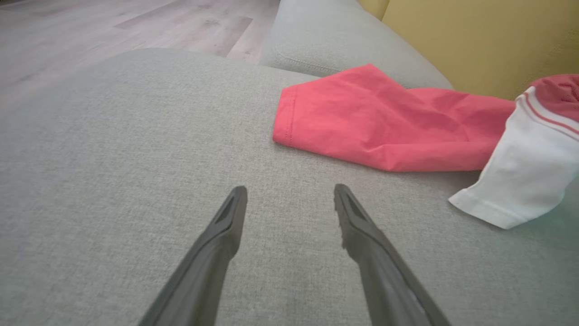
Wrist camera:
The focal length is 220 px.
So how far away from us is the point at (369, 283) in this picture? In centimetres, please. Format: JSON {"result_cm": 7.1}
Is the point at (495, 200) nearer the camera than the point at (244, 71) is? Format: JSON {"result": true}
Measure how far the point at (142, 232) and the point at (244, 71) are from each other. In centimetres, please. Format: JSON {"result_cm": 26.8}
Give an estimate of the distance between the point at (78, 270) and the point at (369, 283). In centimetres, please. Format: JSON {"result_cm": 15.5}
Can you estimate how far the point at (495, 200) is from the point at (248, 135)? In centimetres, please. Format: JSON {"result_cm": 22.8}
